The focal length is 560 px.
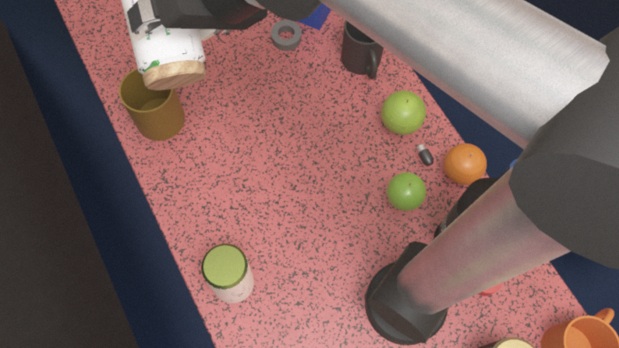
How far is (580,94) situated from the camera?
29.7 centimetres

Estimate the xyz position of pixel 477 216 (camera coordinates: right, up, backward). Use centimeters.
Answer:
(13.8, -3.5, -45.5)

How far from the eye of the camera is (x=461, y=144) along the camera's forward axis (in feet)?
3.09

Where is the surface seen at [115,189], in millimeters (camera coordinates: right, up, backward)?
(-605, -48, -1746)

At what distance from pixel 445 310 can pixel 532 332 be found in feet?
0.70

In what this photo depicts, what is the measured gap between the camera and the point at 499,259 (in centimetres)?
44.7

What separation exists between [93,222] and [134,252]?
0.16 metres

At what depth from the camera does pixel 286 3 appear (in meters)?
0.47

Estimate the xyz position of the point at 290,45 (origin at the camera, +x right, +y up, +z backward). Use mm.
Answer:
(-36, 243, -1060)

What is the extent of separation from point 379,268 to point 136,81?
51.6 centimetres

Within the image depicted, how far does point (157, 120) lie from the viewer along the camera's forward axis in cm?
93.1

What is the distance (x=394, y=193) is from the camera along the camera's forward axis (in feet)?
2.99

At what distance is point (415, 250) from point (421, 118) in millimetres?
273

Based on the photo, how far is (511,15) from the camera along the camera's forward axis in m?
0.33

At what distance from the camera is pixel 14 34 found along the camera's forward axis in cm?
196.2

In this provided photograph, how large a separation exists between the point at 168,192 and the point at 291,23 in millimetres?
401

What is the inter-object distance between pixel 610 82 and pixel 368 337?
660 millimetres

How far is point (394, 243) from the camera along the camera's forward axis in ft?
3.05
